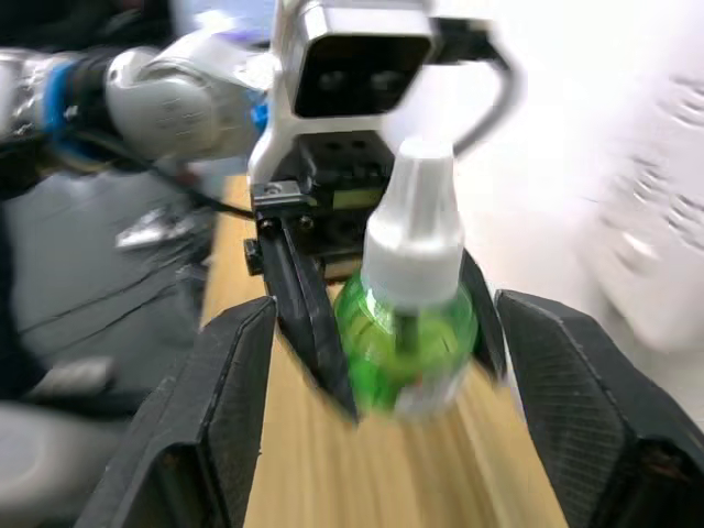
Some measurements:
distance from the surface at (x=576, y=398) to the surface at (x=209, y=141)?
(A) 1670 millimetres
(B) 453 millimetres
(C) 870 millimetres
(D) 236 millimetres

D

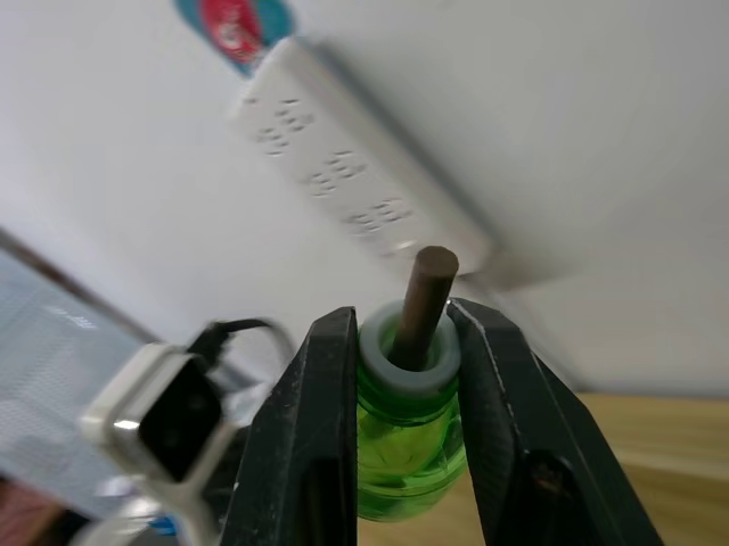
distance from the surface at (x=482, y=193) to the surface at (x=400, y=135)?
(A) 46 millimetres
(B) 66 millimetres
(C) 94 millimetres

B

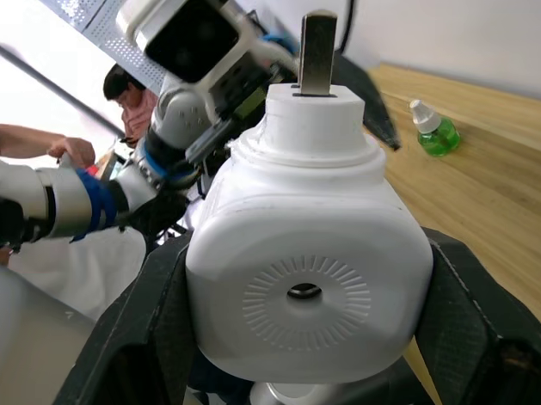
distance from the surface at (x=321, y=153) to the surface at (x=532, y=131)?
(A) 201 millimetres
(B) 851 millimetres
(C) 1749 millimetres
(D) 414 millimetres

D

